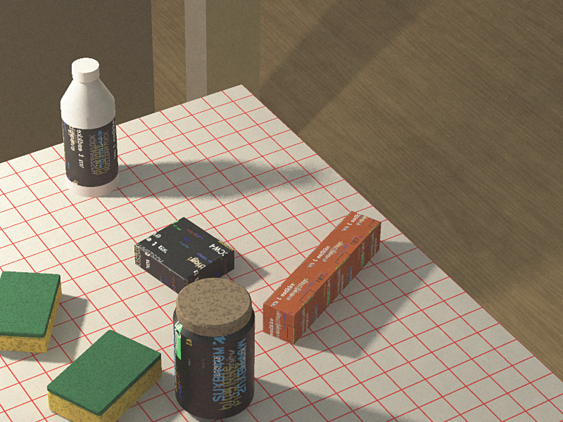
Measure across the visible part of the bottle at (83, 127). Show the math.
Physical size: about 5.9 cm
Opposite edges: (63, 129), (115, 126)
Size in pixels = sqrt((115 - 63)^2 + (129 - 126)^2) = 52 px
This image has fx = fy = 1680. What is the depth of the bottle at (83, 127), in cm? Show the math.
Depth = focal length * physical size / size in pixels = 1680 * 5.9 / 52 = 190.6 cm
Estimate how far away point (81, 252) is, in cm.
185.1
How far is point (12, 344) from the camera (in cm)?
171.4
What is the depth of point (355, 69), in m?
3.87
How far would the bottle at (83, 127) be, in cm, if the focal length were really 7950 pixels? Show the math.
Depth = focal length * physical size / size in pixels = 7950 * 5.9 / 52 = 902.0 cm
